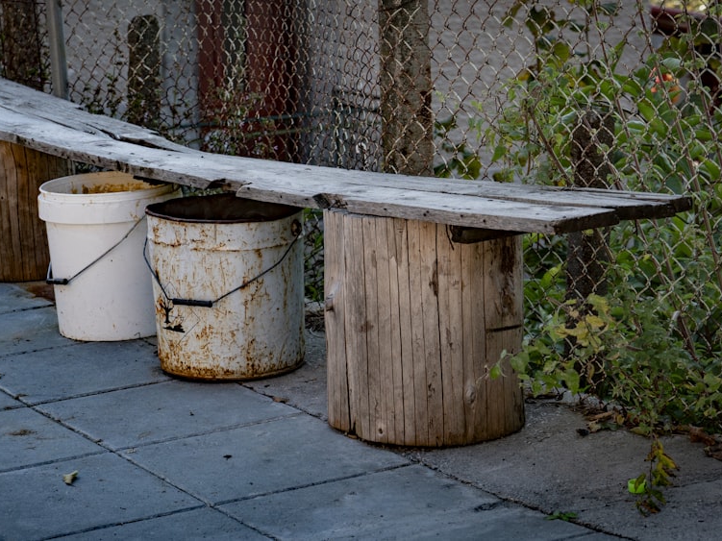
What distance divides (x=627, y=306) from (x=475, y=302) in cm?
54

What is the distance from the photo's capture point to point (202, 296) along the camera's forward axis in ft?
17.1

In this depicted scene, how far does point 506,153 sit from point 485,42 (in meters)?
5.39

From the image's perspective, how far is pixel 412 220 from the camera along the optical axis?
4283 mm

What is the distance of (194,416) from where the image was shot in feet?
15.9

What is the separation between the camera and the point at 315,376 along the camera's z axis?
536 cm

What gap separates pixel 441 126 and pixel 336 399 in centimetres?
154

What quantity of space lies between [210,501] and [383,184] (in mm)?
1446

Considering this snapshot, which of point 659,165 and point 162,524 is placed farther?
point 659,165

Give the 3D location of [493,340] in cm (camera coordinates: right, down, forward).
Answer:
(48, 25, 443)

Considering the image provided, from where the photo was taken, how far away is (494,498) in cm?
402

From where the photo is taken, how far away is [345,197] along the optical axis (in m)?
4.45

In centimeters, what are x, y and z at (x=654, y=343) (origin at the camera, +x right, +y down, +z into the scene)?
(103, 26, 435)

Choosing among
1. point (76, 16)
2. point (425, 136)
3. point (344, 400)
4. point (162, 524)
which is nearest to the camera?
point (162, 524)

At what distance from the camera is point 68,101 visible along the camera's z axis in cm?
741

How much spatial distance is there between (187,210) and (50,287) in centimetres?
156

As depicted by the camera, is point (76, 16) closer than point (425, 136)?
No

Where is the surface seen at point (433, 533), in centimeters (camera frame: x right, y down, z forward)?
(22, 80, 374)

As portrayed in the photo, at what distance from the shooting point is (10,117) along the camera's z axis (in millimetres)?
6630

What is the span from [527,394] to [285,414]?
995 mm

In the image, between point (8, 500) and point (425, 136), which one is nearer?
point (8, 500)

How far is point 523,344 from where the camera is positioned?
429 cm

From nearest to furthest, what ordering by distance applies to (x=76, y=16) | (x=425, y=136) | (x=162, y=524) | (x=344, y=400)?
(x=162, y=524)
(x=344, y=400)
(x=425, y=136)
(x=76, y=16)
